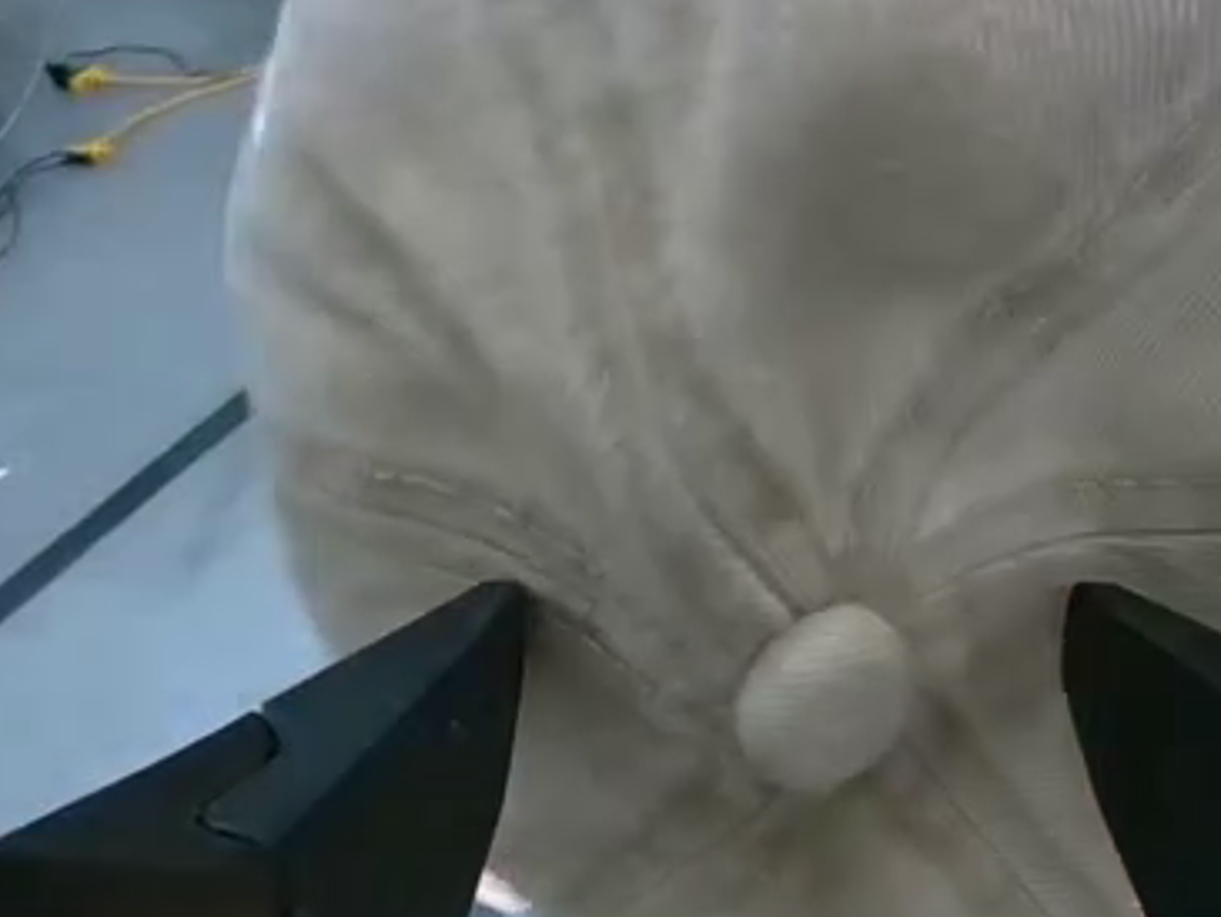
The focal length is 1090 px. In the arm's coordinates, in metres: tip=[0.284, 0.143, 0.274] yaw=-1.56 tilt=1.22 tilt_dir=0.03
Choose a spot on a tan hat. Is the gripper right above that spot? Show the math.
Tan hat: pixel (928, 225)
Spot straight below the gripper: (802, 643)
Gap right in the picture ~ 0.013 m
Gap up in the picture ~ 0.018 m
Picture right, in the arm's axes = (cos(yaw), sin(yaw)) = (cos(-1.56), sin(-1.56)) = (0.011, -1.000)
Picture up, in the arm's axes = (-sin(yaw), cos(yaw)) = (1.000, 0.011)
Move = gap right * picture right + gap up * picture up = 0.013 * (0.011, -1.000) + 0.018 * (1.000, 0.011) = (0.018, -0.013) m
Goal = tip + move = (0.284, 0.143) + (0.018, -0.013) = (0.302, 0.130) m
Length of the move = sqrt(0.018**2 + (-0.013)**2) = 0.022 m
Lined up (within 0.02 m)? 0.022 >= 0.02, so no
